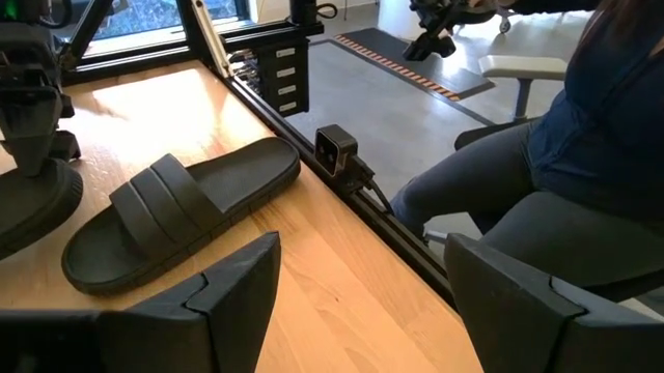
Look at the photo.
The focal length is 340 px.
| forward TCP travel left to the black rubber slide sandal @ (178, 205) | 17cm |
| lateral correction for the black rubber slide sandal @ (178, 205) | Left |
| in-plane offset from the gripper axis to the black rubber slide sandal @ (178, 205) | 14cm left and 6cm down |
